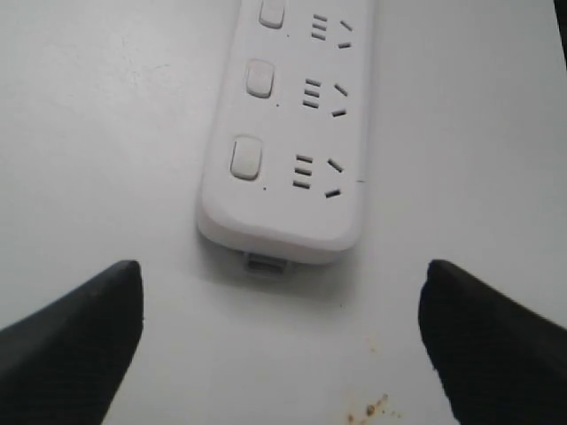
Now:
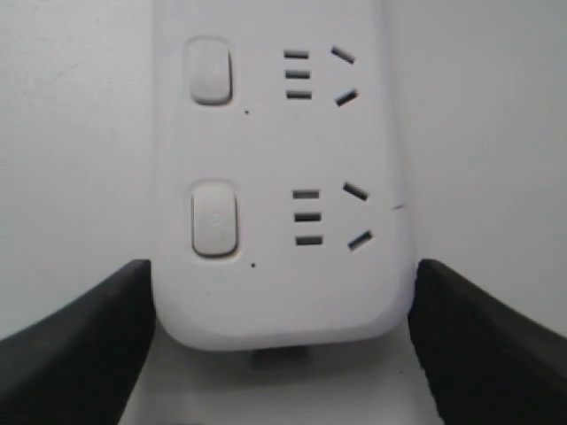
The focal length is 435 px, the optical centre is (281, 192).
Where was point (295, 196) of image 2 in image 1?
[297, 158]
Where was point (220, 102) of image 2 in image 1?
[262, 96]
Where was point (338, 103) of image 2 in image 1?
[333, 115]
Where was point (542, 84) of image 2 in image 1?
[471, 152]
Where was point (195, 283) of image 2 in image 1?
[228, 188]
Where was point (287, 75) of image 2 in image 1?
[305, 92]
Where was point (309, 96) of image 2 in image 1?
[316, 107]
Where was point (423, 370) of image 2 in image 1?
on the gripper
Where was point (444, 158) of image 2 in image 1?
[397, 180]
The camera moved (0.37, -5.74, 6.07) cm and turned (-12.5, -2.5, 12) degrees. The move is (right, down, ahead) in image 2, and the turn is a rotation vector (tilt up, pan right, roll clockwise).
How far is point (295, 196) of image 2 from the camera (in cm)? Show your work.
In image 1: (297, 158)
Lens distortion: small
Without the rotation = (297, 158) rotated by (12.5, 2.5, -12) degrees = (299, 55)
Parallax in y = 55 - 196 = -141 px
Pixels from centre = 55 - 192 = -137 px
Depth = (focal length · move down - pixels from centre · move ahead) / parallax = (435 · (-5.74) - (-137) · 6.07) / (-141) = (-2496.9 - (-831.59)) / (-141) = -1665.31 / (-141) = 11.8 cm
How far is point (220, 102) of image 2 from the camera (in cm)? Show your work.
In image 1: (262, 96)
Lens distortion: small
Without the rotation = (262, 96) rotated by (12.5, 2.5, -12) degrees = (249, -5)
Parallax in y = -5 - 102 = -107 px
Pixels from centre = -5 - 192 = -197 px
Depth = (focal length · move down - pixels from centre · move ahead) / parallax = (435 · (-5.74) - (-197) · 6.07) / (-107) = (-2496.9 - (-1195.79)) / (-107) = -1301.11 / (-107) = 12.2 cm
